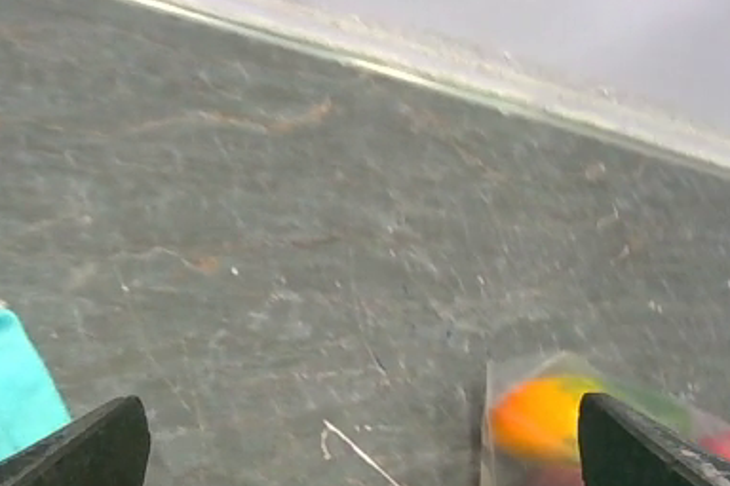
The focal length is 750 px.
Q1. How far do I need to slide sideways to line up with the orange fruit at (535,420)?
A. 0.105m to the left
B. 0.105m to the right
A1. B.

Q2. In the direction the fingers point, how far is the orange fruit at (535,420) ahead of the jaws?
A. 0.161m
B. 0.233m
A2. A.

